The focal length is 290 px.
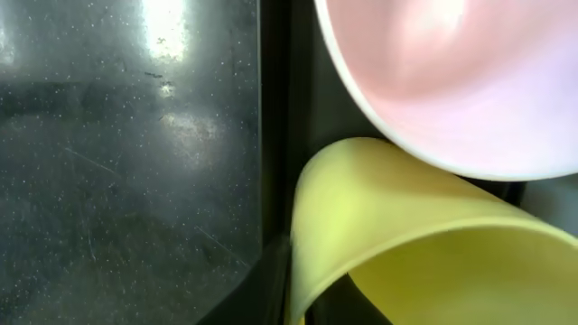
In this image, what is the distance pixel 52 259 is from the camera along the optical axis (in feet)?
0.558

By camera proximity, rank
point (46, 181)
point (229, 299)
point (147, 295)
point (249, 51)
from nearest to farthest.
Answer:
point (229, 299), point (249, 51), point (46, 181), point (147, 295)

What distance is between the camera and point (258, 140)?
14.3cm

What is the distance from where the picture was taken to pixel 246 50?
5.12 inches

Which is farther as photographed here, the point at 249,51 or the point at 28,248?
the point at 28,248

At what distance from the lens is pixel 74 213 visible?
6.28 inches

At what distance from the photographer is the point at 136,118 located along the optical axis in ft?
0.463

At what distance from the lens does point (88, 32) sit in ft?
0.420

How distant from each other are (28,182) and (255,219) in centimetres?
12.1

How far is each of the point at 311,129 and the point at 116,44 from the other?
0.313 ft

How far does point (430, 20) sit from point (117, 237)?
0.188 m

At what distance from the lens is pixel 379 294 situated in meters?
0.110

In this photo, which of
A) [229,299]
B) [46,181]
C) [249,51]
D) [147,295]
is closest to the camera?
[229,299]

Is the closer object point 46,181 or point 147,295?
point 46,181

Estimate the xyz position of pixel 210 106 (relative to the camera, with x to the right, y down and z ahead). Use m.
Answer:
(-0.035, -0.027, 0.139)

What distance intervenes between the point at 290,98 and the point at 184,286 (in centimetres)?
12.9

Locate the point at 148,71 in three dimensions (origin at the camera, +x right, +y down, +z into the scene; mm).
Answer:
(-62, -42, 133)

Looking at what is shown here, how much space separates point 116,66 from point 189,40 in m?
0.037

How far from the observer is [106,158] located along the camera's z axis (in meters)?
0.148

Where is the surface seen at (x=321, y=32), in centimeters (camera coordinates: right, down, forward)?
(1.6, -5.6, 12.5)

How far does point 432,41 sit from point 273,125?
2.92 inches

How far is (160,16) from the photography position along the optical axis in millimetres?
126
